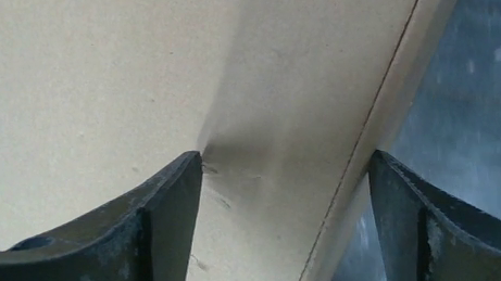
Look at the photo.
Distance from the jaw tips to the cardboard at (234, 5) along the approach axis?
31 millimetres
My fingers vs the cardboard: how far apart, left to right?
left: 15 millimetres
